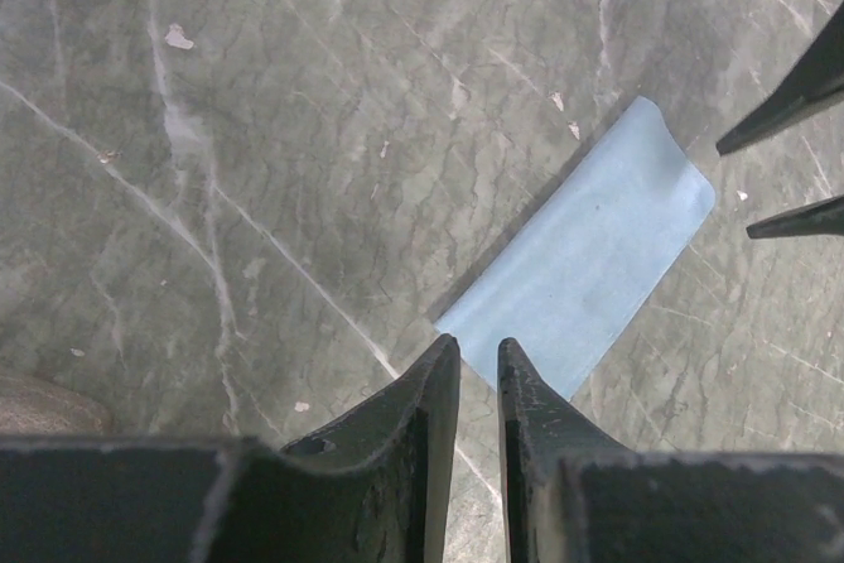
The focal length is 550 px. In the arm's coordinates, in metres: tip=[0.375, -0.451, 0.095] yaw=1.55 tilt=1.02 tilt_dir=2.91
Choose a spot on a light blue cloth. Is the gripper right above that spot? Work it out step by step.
Light blue cloth: pixel (558, 296)
Spot straight below the gripper: (425, 340)
Error right in the image ~ 0.056 m
Error up in the image ~ 0.020 m
Image right, in the arm's axes = (cos(yaw), sin(yaw)) = (cos(1.55), sin(1.55)) = (0.021, 1.000)
Image up, in the arm's axes = (-sin(yaw), cos(yaw)) = (-1.000, 0.021)
Move = error right * image right + error up * image up = 0.056 * (0.021, 1.000) + 0.020 * (-1.000, 0.021) = (-0.019, 0.056) m
New position = tip + move = (0.375, -0.451) + (-0.019, 0.056) = (0.356, -0.395) m
Distance to move = sqrt((-0.019)**2 + 0.056**2) = 0.059 m
Lined up (within 0.02 m)? 0.059 >= 0.02, so no
